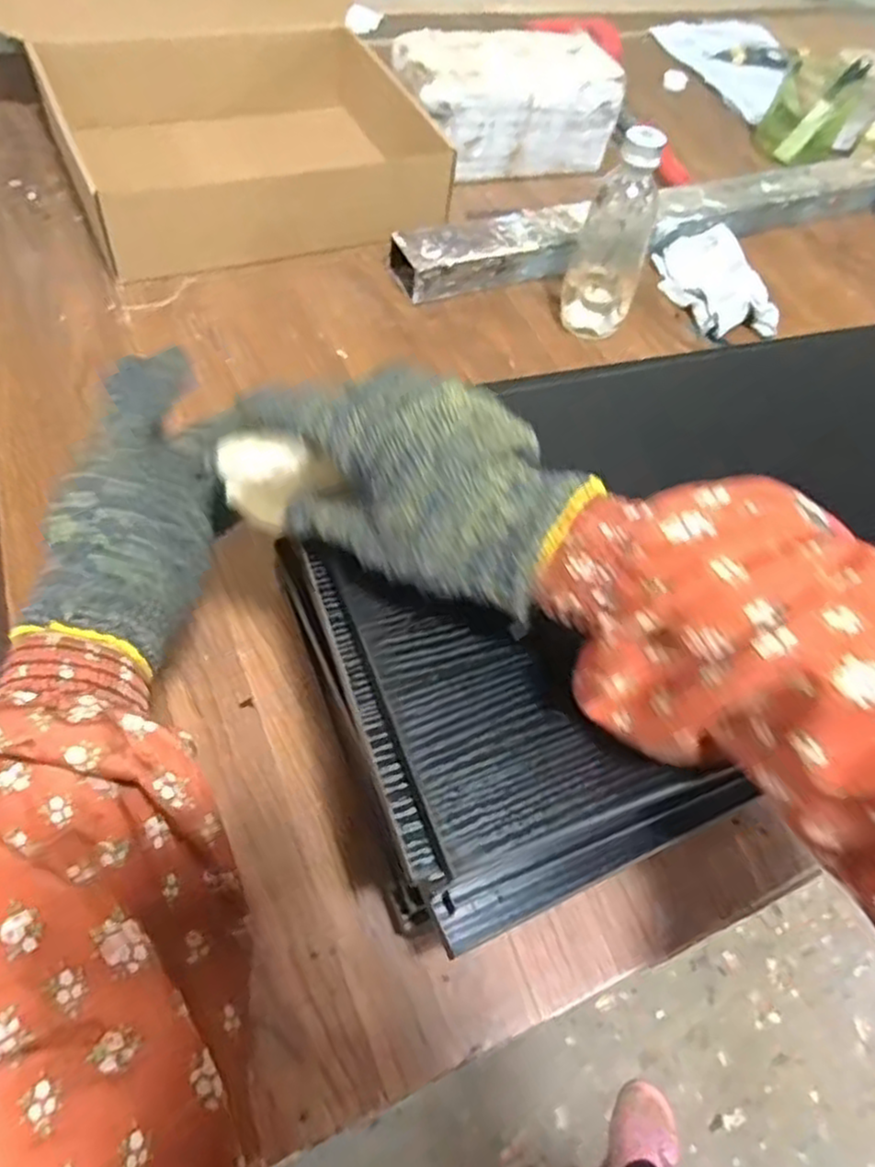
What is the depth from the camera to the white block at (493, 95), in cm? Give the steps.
Edges: (394, 73), (625, 76)
Real size across the line of sight ≈ 24.7 cm
Apparent size = √((625 - 394)² + (76 - 73)²) = 231 px
Focal length ≈ 730 px
Depth = focal length × real size / apparent size = 730 × 24.7 / 231 = 78.1 cm
